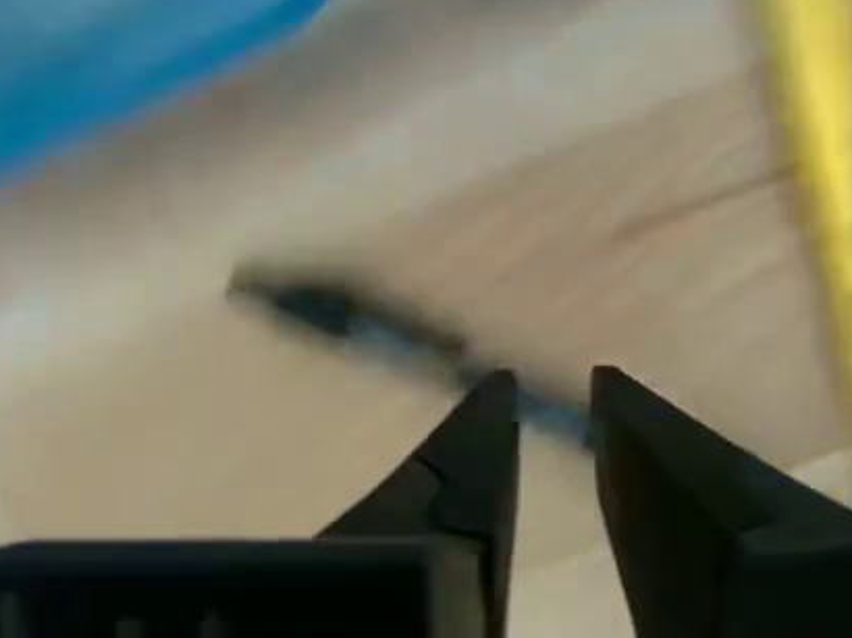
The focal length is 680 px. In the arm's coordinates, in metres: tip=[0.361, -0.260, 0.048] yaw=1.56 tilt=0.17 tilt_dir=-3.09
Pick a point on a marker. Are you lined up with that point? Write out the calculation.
Marker: pixel (830, 161)
Where the gripper would land: (529, 312)
Error right in the picture ≈ 0.065 m
Error up in the picture ≈ 0.036 m
Picture right, in the arm's axes = (cos(yaw), sin(yaw)) = (cos(1.56), sin(1.56)) = (0.011, 1.000)
Picture up, in the arm's axes = (-sin(yaw), cos(yaw)) = (-1.000, 0.011)
Move = error right × picture right + error up × picture up = 0.065 × (0.011, 1.000) + 0.036 × (-1.000, 0.011) = (-0.035, 0.065) m
Goal = tip + move = (0.361, -0.260) + (-0.035, 0.065) = (0.326, -0.195) m
Distance to move = √((-0.035)² + 0.065²) = 0.074 m
Lined up (within 0.02 m)? 0.074 ≥ 0.02, so no
